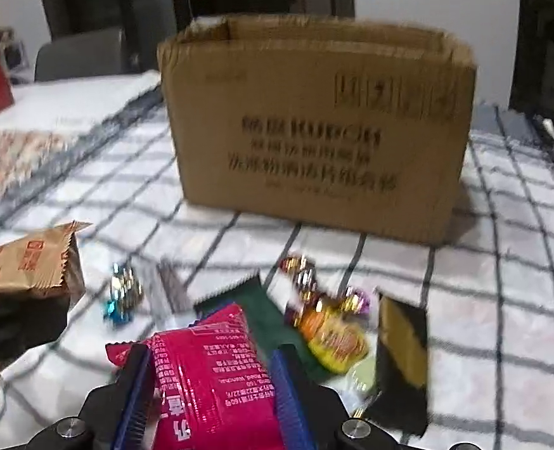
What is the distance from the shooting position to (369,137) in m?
0.263

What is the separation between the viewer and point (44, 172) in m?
0.444

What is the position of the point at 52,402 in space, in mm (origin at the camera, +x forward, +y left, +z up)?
(196, 137, -111)

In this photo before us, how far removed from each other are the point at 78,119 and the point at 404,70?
57.4 centimetres

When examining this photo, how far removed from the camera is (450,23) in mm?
1124

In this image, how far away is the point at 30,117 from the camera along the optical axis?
0.667m

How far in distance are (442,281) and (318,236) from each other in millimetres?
107

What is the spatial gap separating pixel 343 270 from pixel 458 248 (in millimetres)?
106

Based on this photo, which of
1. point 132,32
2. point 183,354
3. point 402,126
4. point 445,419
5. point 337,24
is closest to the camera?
point 183,354

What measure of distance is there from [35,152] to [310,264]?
0.476 m

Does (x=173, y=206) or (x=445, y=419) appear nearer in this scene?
(x=445, y=419)

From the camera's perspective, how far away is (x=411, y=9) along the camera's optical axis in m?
1.149

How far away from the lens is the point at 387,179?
27.8 centimetres

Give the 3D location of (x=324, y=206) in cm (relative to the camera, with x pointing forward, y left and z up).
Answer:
(31.2, -3.8, 1.5)

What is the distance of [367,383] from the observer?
206mm

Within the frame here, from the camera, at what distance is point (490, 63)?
1148mm

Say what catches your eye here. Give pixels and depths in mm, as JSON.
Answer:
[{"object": "dark green pack", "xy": [258, 313], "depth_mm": 244}, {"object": "pink snack pack", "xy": [213, 408], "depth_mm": 105}, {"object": "checked cloth", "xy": [492, 319], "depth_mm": 244}]

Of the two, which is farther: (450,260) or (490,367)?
(450,260)
